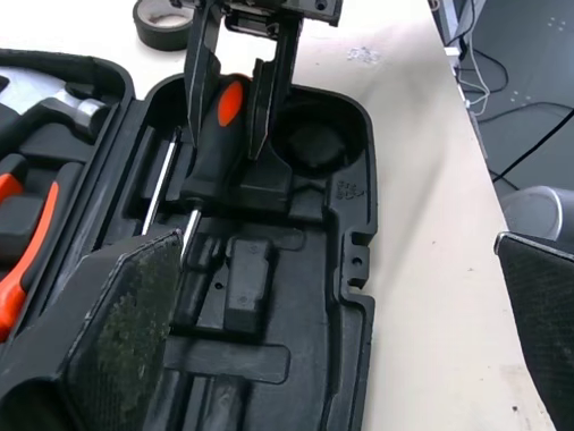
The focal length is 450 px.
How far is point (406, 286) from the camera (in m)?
0.26
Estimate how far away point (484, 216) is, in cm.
29.7
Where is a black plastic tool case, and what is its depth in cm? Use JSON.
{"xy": [253, 425], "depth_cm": 20.5}
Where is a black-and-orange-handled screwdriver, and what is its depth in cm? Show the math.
Location: (222, 135)
Edge pixels: (195, 230), (243, 76)
Span in pixels = √((243 − 195)² + (230 − 76)²) = 161 px
Real span ≈ 9.2 cm
Distance from the camera = focal length × real span ÷ span in pixels = 450 × 9.2 ÷ 161 = 25.7 cm
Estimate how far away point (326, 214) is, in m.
0.26
